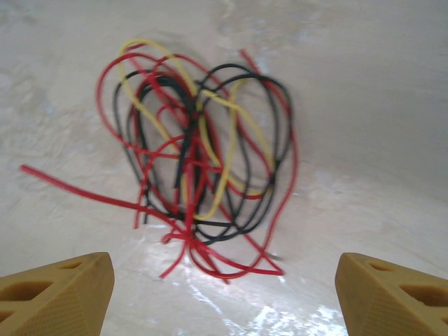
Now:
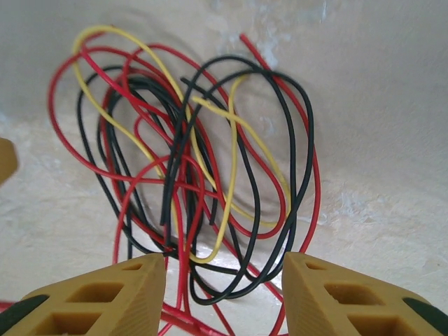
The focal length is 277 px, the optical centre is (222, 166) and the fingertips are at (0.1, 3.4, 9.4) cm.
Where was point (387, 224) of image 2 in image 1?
[352, 195]
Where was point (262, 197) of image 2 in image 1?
[254, 173]
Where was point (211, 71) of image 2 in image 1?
[217, 75]
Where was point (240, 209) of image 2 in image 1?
[236, 182]
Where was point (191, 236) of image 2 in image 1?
[195, 201]
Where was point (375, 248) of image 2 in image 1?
[343, 214]
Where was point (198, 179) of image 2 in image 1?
[204, 157]
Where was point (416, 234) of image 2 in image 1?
[374, 203]
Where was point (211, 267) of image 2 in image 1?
[209, 223]
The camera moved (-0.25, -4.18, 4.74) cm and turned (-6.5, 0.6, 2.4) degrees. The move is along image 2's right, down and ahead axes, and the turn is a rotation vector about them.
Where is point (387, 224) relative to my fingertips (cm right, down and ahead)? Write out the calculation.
In image 1: (352, 195)
Lens distortion: small
Corrected for the turn = (352, 195) rotated by (6.5, -0.6, -2.4) degrees = (348, 158)
Shift in y = 158 - 224 = -66 px
Pixels from centre = 158 - 166 = -8 px
Depth = (focal length · move down - pixels from centre · move ahead) / shift = (277 · (-4.18) - (-8) · 4.74) / (-66) = (-1157.86 - (-37.92)) / (-66) = -1119.94 / (-66) = 17.0 cm
Right of the camera ≈ 10.3 cm
Down from the camera ≈ 3.6 cm
Offset = (right, down, depth) - fingertips = (10.3, 3.6, 17.0) - (0.1, 3.4, 9.4) = (10.2, 0.2, 7.6) cm
Between the fingers? no
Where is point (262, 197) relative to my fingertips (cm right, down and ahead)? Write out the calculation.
In image 1: (254, 173)
Lens distortion: small
Corrected for the turn = (254, 173) rotated by (6.5, -0.6, -2.4) degrees = (251, 140)
Shift in y = 140 - 197 = -57 px
Pixels from centre = 140 - 166 = -26 px
Depth = (focal length · move down - pixels from centre · move ahead) / shift = (277 · (-4.18) - (-26) · 4.74) / (-57) = (-1157.86 - (-123.24)) / (-57) = -1034.62 / (-57) = 18.2 cm
Right of the camera = (x - centre x) · depth / focal length = (262 - 222) · 18.2 / 277 = 2.6 cm
Down from the camera = (y - centre y) · depth / focal length = (197 - 166) · 18.2 / 277 = 2.0 cm
Offset = (right, down, depth) - fingertips = (2.6, 2.0, 18.2) - (0.1, 3.4, 9.4) = (2.5, -1.4, 8.8) cm
Between the fingers? no
